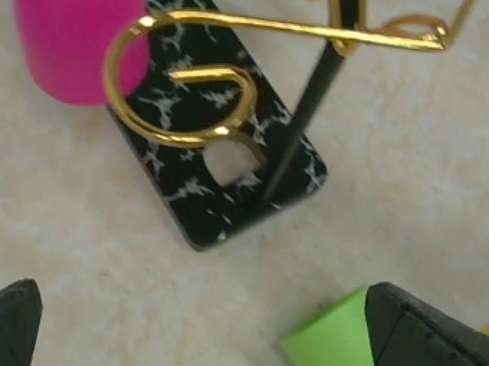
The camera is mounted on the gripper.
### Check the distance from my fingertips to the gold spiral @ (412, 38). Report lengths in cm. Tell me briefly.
Around 14.4 cm to the gold spiral @ (412, 38).

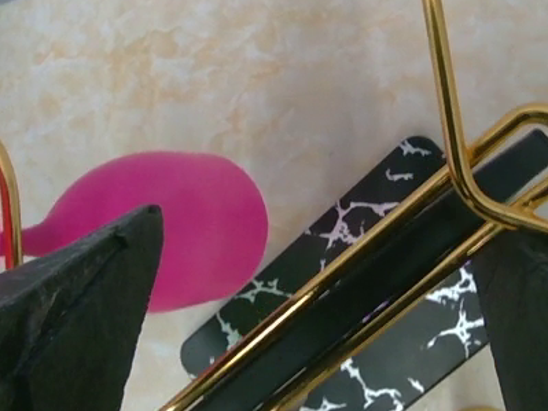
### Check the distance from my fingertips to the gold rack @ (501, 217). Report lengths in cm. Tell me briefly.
Around 5.3 cm to the gold rack @ (501, 217).

